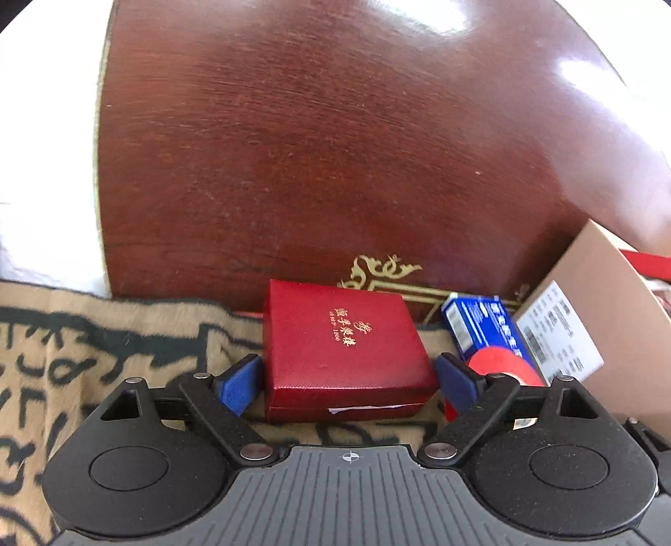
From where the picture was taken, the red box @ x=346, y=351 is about 12.6cm away.
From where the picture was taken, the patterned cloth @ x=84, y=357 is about 10.5cm away.
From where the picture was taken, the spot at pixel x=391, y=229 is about 17.9cm away.
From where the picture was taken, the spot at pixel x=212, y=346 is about 14.3cm away.
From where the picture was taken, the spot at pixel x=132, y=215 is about 13.4cm away.
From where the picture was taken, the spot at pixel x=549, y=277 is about 21.5cm away.
